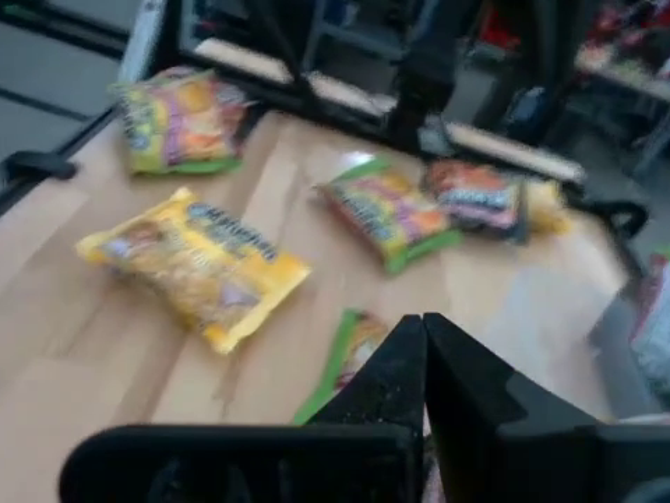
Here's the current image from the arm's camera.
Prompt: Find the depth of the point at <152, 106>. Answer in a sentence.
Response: The camera depth at the point at <152, 106> is 521 millimetres.

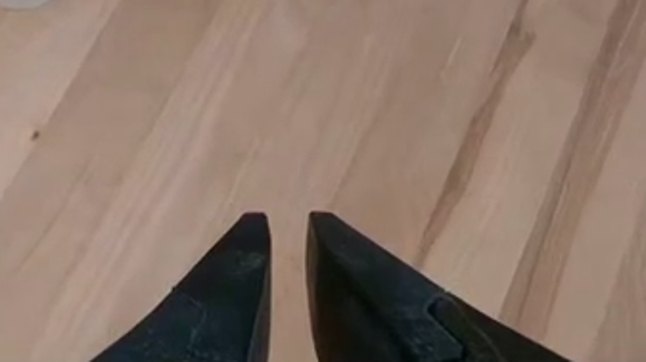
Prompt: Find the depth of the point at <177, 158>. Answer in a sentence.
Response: The camera depth at the point at <177, 158> is 291 millimetres.

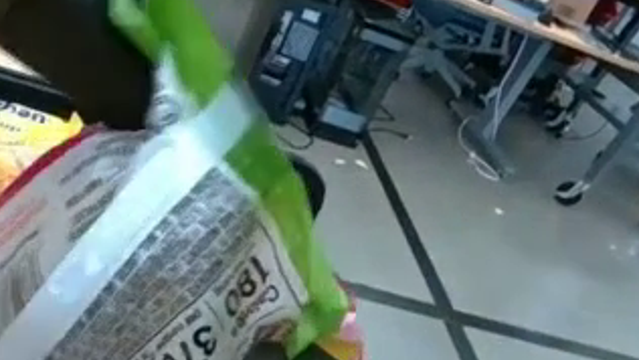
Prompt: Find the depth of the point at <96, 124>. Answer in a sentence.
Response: The camera depth at the point at <96, 124> is 118 millimetres.

